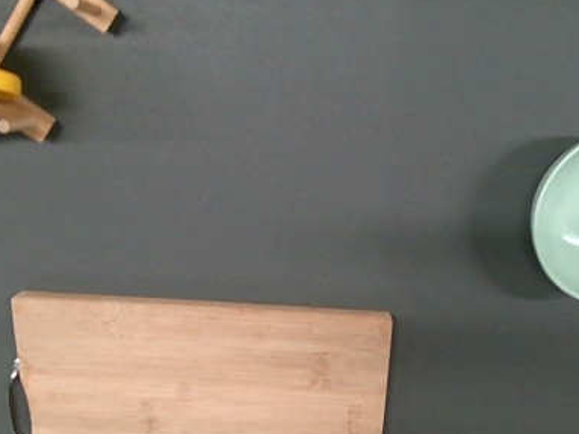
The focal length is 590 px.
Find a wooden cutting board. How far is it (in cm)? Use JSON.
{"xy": [224, 418], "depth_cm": 53.1}
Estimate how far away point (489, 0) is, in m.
0.431
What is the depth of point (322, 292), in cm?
50.4
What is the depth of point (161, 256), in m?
0.500
